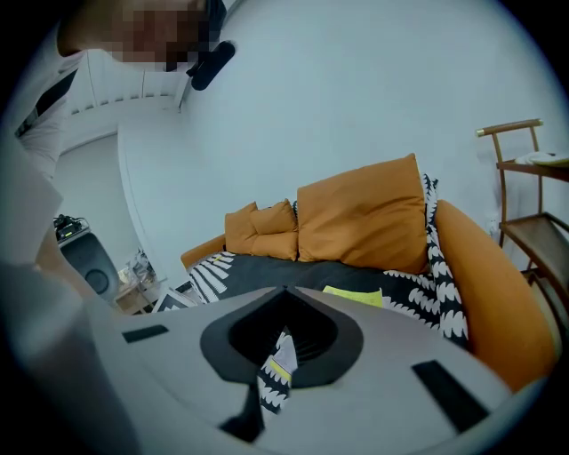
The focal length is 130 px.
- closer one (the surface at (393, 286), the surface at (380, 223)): surface at (393, 286)
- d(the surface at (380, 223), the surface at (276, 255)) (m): 0.547
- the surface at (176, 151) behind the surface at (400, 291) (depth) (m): 1.304
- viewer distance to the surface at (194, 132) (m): 1.569
